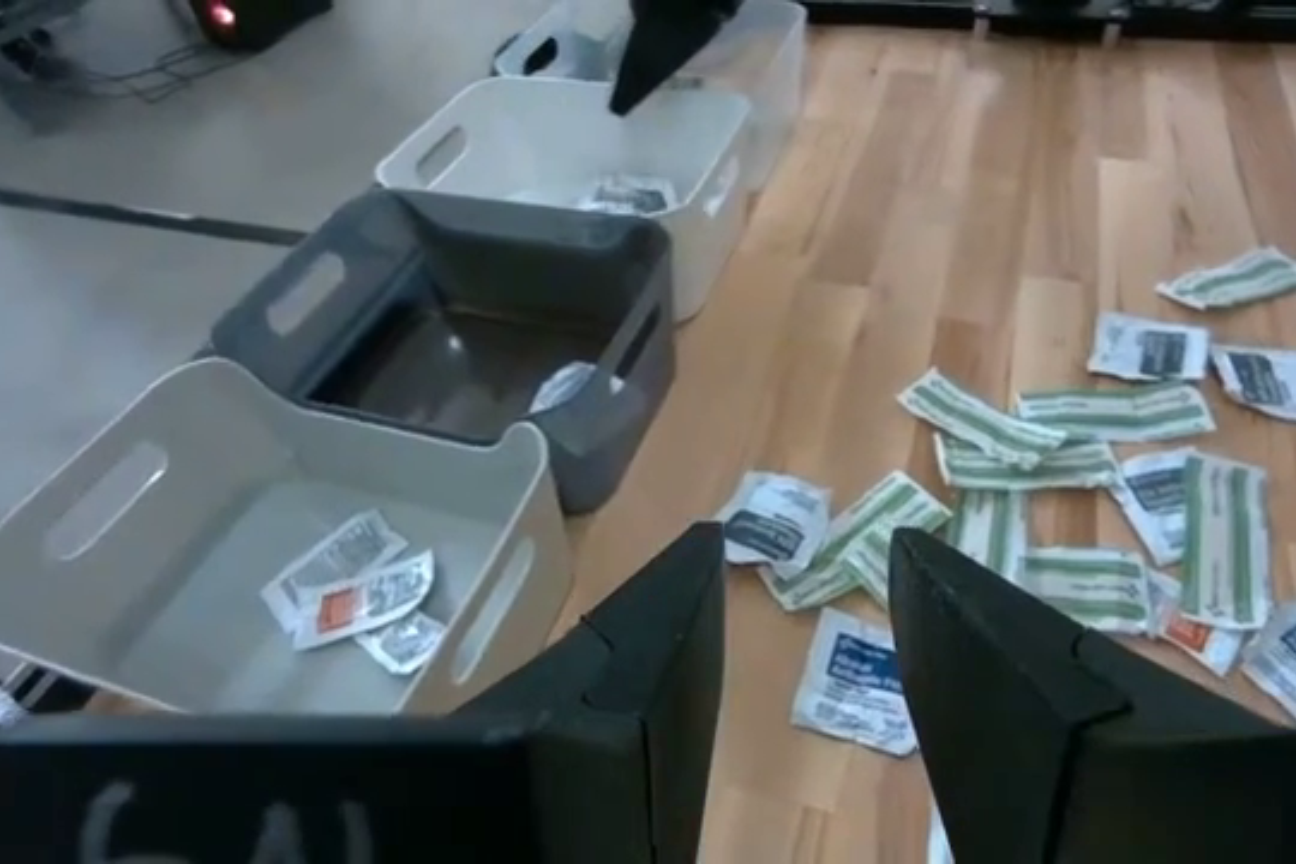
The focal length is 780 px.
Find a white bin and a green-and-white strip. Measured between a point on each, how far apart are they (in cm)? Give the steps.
White bin: at (133, 555), depth ≈ 33.3 cm
Green-and-white strip: at (1014, 440), depth ≈ 37.7 cm
Gap in the image plane ≈ 39.9 cm
Depth gap = 37.7 - 33.3 = 4.4 cm
Distance = √(gap in the image plane² + depth gap²) = √(39.9² + 4.4²) = 40.1 cm
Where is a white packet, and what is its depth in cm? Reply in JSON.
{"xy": [848, 706], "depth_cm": 30.1}
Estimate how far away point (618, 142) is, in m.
0.520
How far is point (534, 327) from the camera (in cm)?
46.5
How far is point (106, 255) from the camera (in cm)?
217.8
